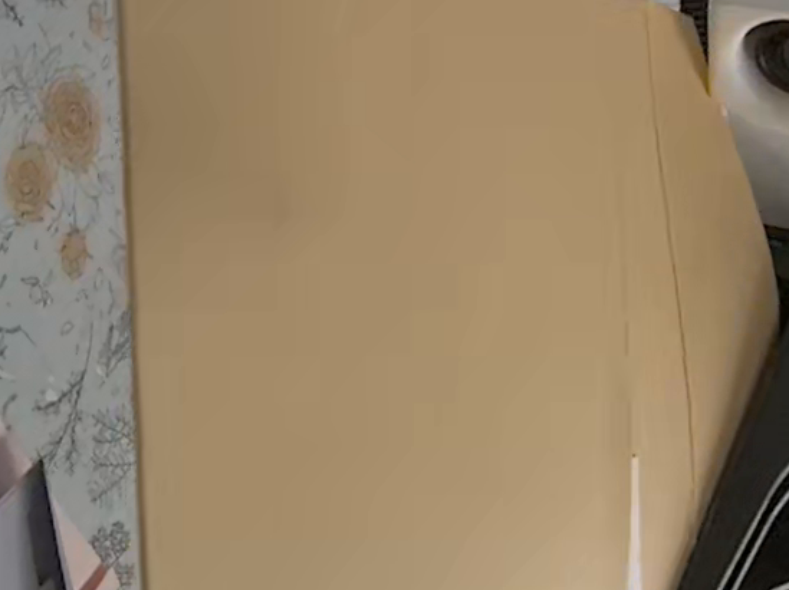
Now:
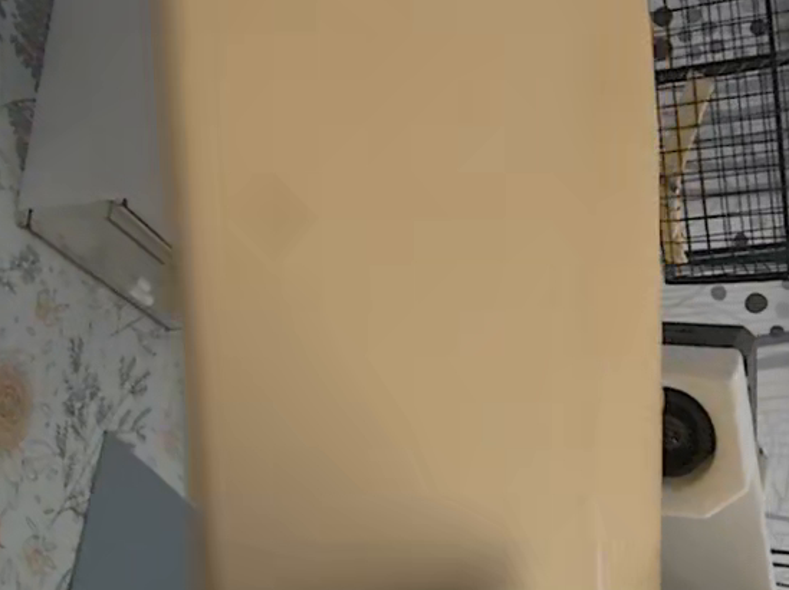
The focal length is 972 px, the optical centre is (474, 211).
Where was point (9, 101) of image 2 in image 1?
out of view
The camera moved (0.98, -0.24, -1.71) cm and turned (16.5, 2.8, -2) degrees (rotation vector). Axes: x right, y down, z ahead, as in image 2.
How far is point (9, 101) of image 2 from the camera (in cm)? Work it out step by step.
Match in image 1: out of view, so can't triangulate
Depth by eye ~ 46.0 cm
